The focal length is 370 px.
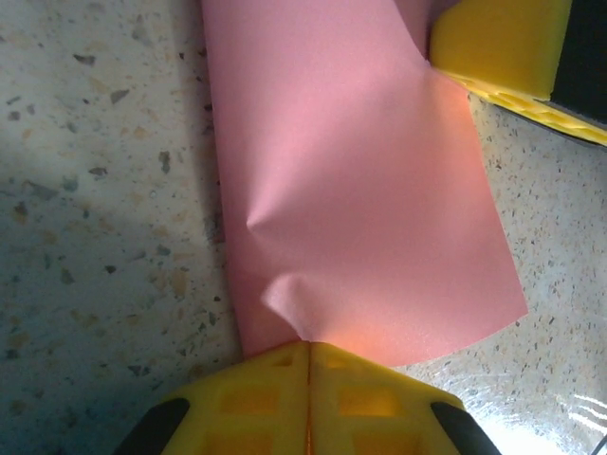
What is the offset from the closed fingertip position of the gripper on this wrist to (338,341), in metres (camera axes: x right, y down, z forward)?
(0.008, -0.004, 0.005)

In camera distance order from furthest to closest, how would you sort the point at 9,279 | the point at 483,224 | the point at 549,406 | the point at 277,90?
the point at 549,406 → the point at 483,224 → the point at 277,90 → the point at 9,279

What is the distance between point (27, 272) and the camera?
62 mm

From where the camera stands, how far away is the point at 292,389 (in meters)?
0.07

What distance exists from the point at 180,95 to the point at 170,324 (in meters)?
0.05

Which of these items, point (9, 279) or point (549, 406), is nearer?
point (9, 279)

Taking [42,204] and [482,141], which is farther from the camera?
[482,141]

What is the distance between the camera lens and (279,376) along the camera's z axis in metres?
0.07

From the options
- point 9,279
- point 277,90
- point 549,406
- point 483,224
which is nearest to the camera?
point 9,279

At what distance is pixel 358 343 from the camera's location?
102 mm

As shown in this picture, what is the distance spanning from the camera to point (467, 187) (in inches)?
5.03

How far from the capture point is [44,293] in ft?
0.21

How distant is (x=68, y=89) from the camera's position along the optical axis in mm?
64

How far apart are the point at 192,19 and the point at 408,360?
108 mm

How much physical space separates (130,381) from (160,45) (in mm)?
66

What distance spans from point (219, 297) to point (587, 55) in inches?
4.03

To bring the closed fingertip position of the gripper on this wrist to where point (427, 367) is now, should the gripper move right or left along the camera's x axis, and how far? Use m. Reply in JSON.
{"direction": "right", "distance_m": 0.041}

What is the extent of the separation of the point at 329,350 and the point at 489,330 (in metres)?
0.09

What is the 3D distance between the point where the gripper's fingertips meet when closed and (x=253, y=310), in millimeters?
22

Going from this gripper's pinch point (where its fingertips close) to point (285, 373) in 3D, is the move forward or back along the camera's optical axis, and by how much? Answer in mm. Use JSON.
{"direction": "back", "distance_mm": 20}

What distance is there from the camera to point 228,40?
0.08 m

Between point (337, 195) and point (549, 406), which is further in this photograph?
point (549, 406)

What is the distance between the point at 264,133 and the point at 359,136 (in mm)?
29

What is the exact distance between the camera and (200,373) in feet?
0.26

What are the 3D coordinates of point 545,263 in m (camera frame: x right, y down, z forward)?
(0.113, 0.017, 0.170)

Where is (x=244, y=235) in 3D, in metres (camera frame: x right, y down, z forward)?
(-0.013, 0.002, 0.082)

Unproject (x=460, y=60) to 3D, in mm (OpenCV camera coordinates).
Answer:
(45, -48, 106)
